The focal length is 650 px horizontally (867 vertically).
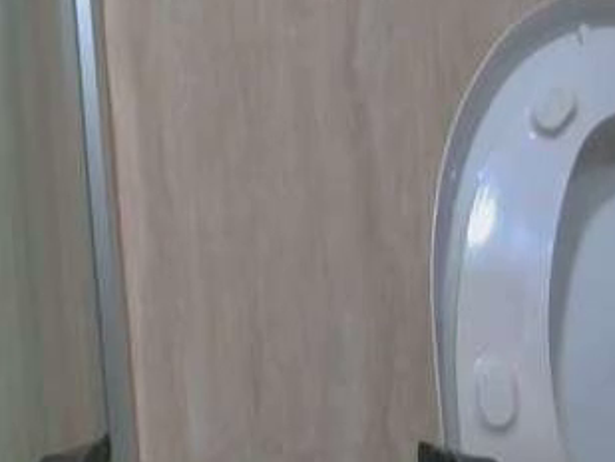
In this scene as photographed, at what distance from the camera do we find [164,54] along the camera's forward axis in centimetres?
93.7

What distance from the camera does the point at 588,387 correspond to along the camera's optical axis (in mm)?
614

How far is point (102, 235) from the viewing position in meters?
0.909

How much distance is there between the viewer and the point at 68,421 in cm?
78.3

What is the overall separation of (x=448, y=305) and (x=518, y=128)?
0.147 metres

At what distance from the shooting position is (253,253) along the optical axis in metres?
0.916

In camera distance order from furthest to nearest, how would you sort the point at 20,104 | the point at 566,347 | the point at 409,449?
the point at 409,449
the point at 20,104
the point at 566,347

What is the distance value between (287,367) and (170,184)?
0.856ft

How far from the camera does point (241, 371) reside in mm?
907

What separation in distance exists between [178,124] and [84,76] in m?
0.142

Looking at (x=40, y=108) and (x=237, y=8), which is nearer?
(x=40, y=108)

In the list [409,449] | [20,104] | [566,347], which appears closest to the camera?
[566,347]

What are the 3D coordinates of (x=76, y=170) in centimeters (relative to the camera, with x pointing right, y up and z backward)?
(-32.4, 6.4, -87.0)

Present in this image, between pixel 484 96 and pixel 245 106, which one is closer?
pixel 484 96

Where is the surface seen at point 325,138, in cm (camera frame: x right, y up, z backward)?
(2.1, 9.8, -91.8)

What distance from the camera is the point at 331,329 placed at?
90.3 centimetres

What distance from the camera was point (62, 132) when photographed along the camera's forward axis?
85.2 cm

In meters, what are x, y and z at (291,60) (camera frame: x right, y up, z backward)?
(-0.027, 0.181, -0.924)

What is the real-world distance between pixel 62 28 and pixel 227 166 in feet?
0.893

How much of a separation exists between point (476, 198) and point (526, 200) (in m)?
0.044

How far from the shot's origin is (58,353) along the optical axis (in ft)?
2.489

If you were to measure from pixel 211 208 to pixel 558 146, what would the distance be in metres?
0.475

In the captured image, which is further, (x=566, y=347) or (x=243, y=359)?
(x=243, y=359)
